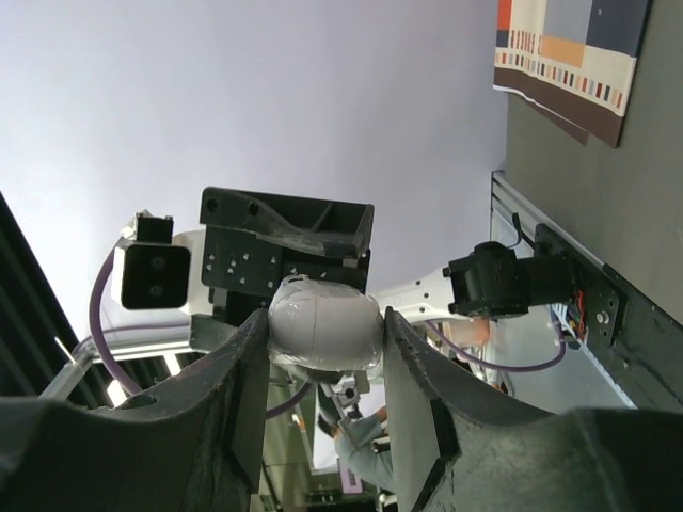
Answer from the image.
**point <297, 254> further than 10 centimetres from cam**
yes

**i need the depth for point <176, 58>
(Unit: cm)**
Roughly 67.2 centimetres.

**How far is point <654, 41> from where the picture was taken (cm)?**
About 34.2 centimetres.

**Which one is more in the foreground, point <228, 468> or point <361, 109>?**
Point <228, 468>, by the look of it.

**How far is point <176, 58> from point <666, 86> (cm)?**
About 65.5 centimetres.

